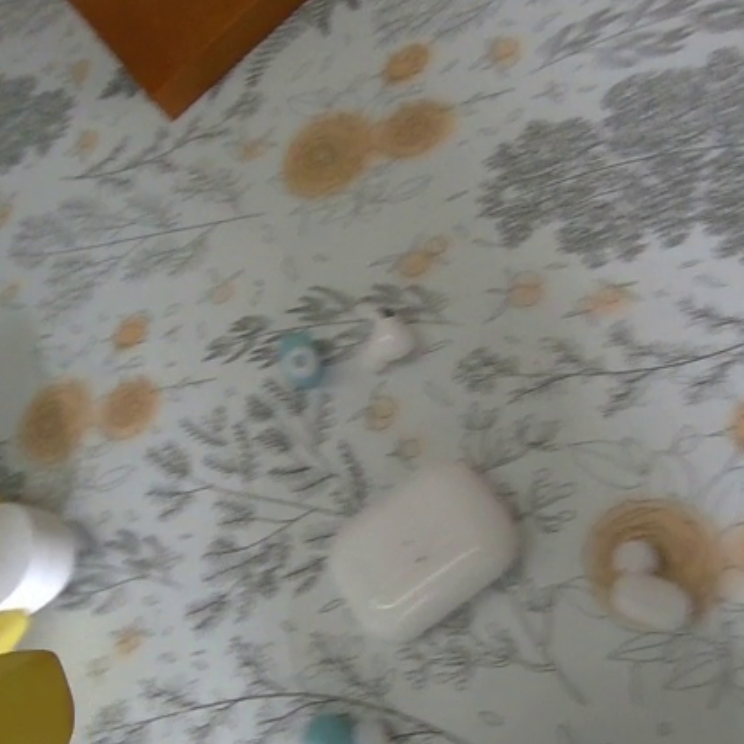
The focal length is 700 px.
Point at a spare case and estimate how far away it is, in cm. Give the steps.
Pixel: (422, 550)
Edges: (347, 605), (495, 497)
Size in the image = √((495 − 347)² + (605 − 497)²) = 183 px
Physical size ≈ 5.8 cm
Distance = focal length × physical size / size in the image = 700 × 5.8 / 183 = 22.2 cm
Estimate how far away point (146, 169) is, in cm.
35.1
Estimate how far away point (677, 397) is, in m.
0.225
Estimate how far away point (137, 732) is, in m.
0.251
